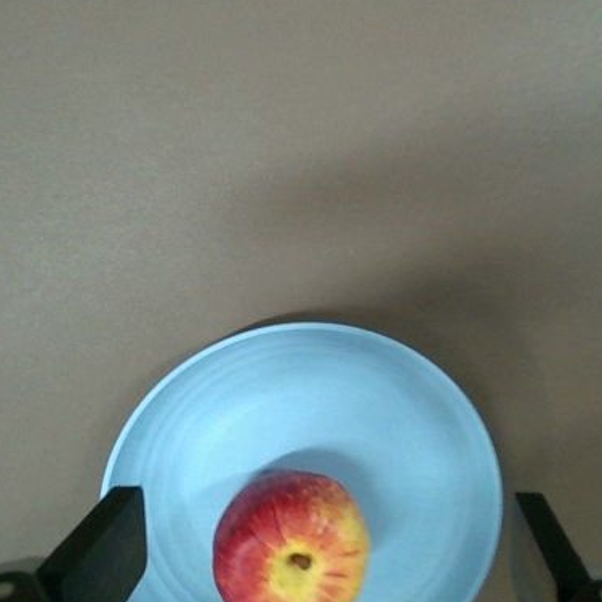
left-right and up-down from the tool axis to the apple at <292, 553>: left by 2.4 centimeters, down by 6.2 centimeters
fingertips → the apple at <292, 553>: 12.3 centimeters
